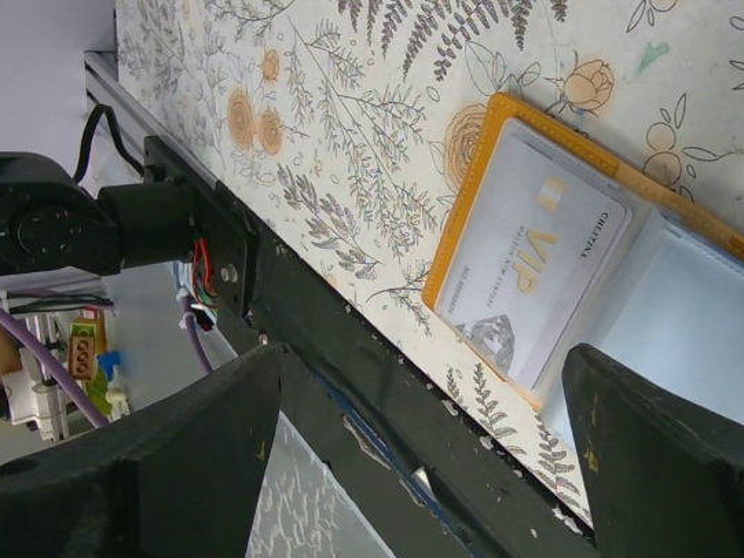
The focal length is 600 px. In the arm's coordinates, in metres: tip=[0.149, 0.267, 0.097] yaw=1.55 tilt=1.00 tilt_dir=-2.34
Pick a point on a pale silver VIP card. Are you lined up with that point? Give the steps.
Pale silver VIP card: at (546, 219)
Spot straight below the gripper: (601, 295)
Error right in the image ≈ -0.024 m
Error up in the image ≈ 0.023 m
Image right, in the arm's axes = (cos(yaw), sin(yaw)) = (cos(1.55), sin(1.55)) = (0.021, 1.000)
Image up, in the arm's axes = (-sin(yaw), cos(yaw)) = (-1.000, 0.021)
Move = error right × image right + error up × image up = -0.024 × (0.021, 1.000) + 0.023 × (-1.000, 0.021) = (-0.024, -0.024) m
Target = tip + move = (0.149, 0.267) + (-0.024, -0.024) = (0.125, 0.243) m
Length of the move = √((-0.024)² + (-0.024)²) = 0.034 m
Lined up (within 0.02 m)? 0.034 ≥ 0.02, so no
